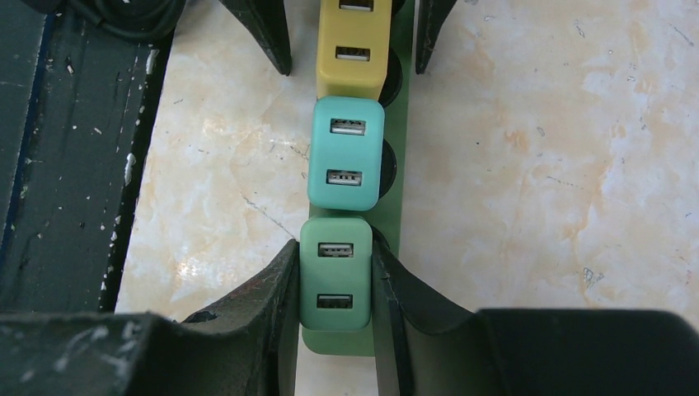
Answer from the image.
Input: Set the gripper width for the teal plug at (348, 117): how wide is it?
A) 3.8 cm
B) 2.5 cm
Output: B) 2.5 cm
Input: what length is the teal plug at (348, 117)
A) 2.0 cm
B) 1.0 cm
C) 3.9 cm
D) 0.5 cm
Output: C) 3.9 cm
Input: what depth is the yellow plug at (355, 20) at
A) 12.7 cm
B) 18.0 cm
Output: A) 12.7 cm
